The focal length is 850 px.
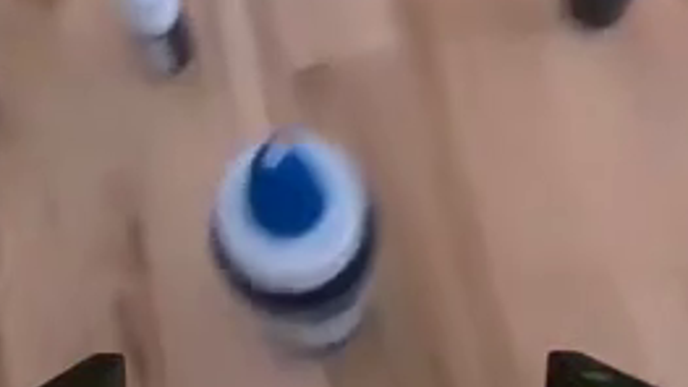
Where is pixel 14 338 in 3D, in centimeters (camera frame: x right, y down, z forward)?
(-10.2, 4.5, 25.1)

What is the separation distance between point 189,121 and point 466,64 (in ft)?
0.293

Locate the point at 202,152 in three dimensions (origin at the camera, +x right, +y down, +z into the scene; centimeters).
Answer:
(-4.5, -1.3, 26.8)

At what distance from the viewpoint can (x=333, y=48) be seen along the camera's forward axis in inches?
10.90

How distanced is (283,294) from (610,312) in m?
0.127

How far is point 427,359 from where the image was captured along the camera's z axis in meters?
0.249

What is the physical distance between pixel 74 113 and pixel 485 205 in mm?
134

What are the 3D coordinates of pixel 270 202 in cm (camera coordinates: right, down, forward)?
(-1.3, 0.2, 14.4)

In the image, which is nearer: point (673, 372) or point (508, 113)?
point (673, 372)

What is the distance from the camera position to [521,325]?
0.824 feet

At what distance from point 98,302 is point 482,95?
136 mm

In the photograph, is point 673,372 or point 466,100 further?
point 466,100

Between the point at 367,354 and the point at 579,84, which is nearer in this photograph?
the point at 367,354

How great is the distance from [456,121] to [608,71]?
49 millimetres

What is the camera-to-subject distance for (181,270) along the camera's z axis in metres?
0.257

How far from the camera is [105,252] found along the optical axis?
25.9cm

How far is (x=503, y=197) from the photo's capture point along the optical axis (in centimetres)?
26.2

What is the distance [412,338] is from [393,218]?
37 millimetres

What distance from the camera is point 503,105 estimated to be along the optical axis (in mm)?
271

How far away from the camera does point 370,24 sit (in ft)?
0.903

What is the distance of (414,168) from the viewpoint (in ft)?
0.870
